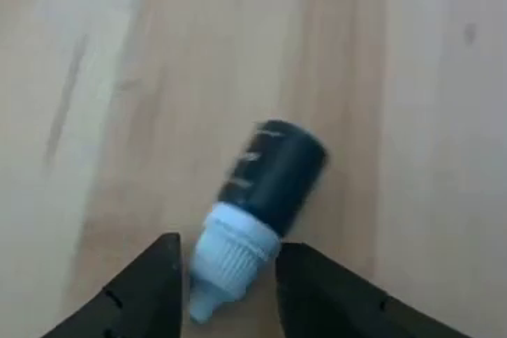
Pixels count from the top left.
Is the width of the white cap located at <238, 245> smaller than 3 cm?
Yes.

camera frame: the location of the white cap located at <238, 245> relative to the small bottle located at <266, 189>, as left/right, up/down, forward/back distances? I need it in centimetres.
Left 0.6 cm, down 1.2 cm and forward 0.0 cm.

Is the measured width of the small bottle above 3 cm?
No.

